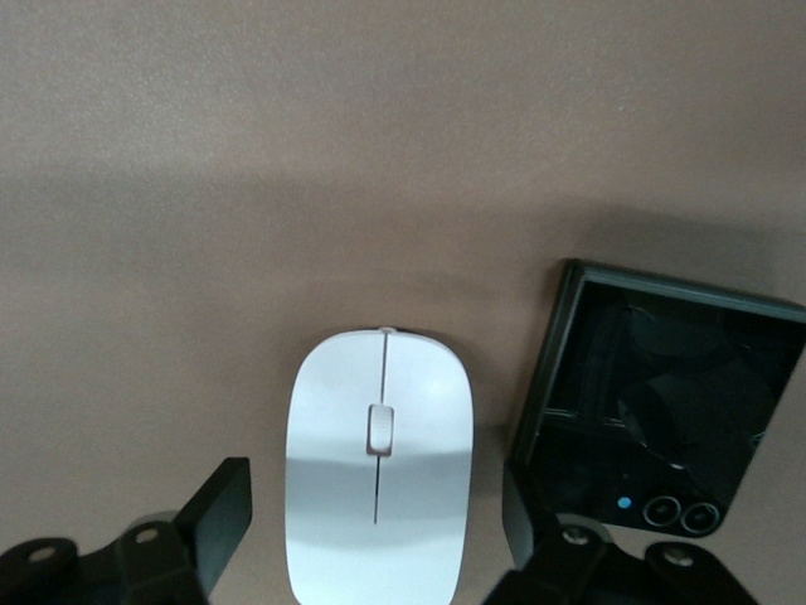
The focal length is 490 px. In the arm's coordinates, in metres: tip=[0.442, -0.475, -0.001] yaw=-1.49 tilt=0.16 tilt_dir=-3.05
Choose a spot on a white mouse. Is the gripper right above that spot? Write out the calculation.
White mouse: pixel (379, 446)
Going straight down, the gripper lands at: (376, 492)
Error right in the image ≈ 0.003 m
Error up in the image ≈ 0.026 m
Image right, in the arm's axes = (cos(yaw), sin(yaw)) = (cos(-1.49), sin(-1.49)) = (0.081, -0.997)
Image up, in the arm's axes = (-sin(yaw), cos(yaw)) = (0.997, 0.081)
Move = error right × image right + error up × image up = 0.003 × (0.081, -0.997) + 0.026 × (0.997, 0.081) = (0.026, -0.001) m
Goal = tip + move = (0.442, -0.475) + (0.026, -0.001) = (0.468, -0.476) m
Distance to move = √(0.026² + (-0.001)²) = 0.026 m
Lined up (within 0.02 m)? 0.026 ≥ 0.02, so no
